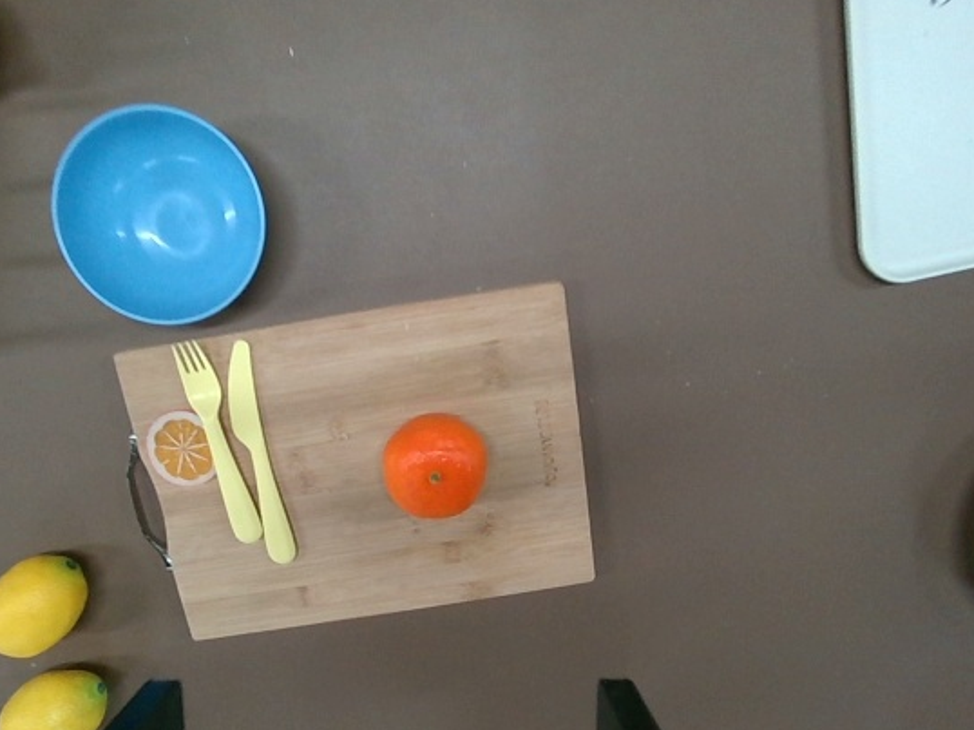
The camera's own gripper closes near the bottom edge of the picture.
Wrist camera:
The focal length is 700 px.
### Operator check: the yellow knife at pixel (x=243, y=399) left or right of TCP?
Left.

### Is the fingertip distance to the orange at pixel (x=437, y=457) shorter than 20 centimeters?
No.

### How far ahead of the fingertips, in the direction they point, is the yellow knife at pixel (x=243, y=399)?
0.354 meters.

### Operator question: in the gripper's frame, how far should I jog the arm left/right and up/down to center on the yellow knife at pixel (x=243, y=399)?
Left 0.132 meters, up 0.054 meters.

